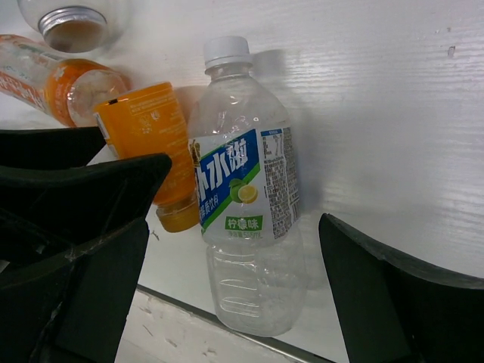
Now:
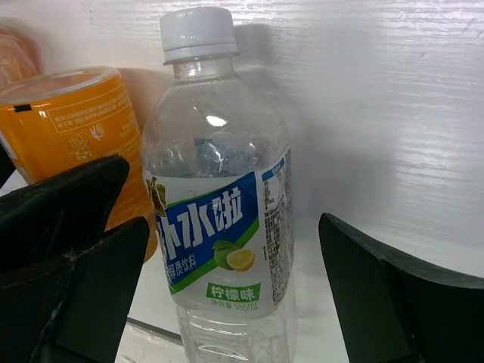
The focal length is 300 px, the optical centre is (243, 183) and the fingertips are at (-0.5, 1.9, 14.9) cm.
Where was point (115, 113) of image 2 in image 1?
[166, 104]
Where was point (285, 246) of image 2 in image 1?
[285, 197]
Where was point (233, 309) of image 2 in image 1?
[243, 238]
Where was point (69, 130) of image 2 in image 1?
[138, 113]
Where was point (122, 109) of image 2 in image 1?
[171, 102]
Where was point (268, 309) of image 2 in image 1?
[270, 241]
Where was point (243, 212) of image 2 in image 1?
[248, 156]
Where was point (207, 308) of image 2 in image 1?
[226, 240]
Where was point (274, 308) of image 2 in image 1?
[275, 241]
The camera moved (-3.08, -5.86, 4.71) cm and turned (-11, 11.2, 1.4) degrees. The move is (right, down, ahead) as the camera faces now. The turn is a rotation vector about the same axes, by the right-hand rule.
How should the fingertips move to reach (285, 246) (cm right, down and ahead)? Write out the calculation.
Match in image 1: (285, 197)
Lens distortion: small
With the camera's turn undone = (285, 197) rotated by (11, -11.2, -1.4) degrees = (226, 139)
Disparity in y = 139 - 246 = -107 px
Pixels from centre = 139 - 183 = -44 px
Depth = (focal length * move down - pixels from centre * move ahead) / disparity = (300 * (-5.86) - (-44) * 4.71) / (-107) = (-1758 - (-207.24)) / (-107) = -1550.76 / (-107) = 14.5 cm
Right of the camera = (x - centre x) * depth / focal length = (285 - 243) * 14.5 / 300 = 2.0 cm
Down from the camera = (y - centre y) * depth / focal length = (246 - 183) * 14.5 / 300 = 3.0 cm
From the fingertips = (right, down, depth) - fingertips = (2.0, 3.0, 14.5) - (-0.5, 1.9, 14.9) = (2.5, 1.1, -0.4) cm
If I closed now, would that point be between the fingertips? maybe
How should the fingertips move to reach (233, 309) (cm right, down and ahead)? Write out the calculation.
Match in image 1: (243, 238)
Lens distortion: small
With the camera's turn undone = (243, 238) rotated by (11, -11.2, -1.4) degrees = (185, 181)
Disparity in y = 181 - 309 = -128 px
Pixels from centre = 181 - 183 = -2 px
Depth = (focal length * move down - pixels from centre * move ahead) / disparity = (300 * (-5.86) - (-2) * 4.71) / (-128) = (-1758 - (-9.42)) / (-128) = -1748.58 / (-128) = 13.7 cm
Right of the camera = (x - centre x) * depth / focal length = (233 - 243) * 13.7 / 300 = -0.5 cm
Down from the camera = (y - centre y) * depth / focal length = (309 - 183) * 13.7 / 300 = 5.8 cm
From the fingertips = (right, down, depth) - fingertips = (-0.5, 5.8, 13.7) - (-0.5, 1.9, 14.9) = (0.0, 3.9, -1.2) cm
If I closed now, would that point be between the fingertips? maybe
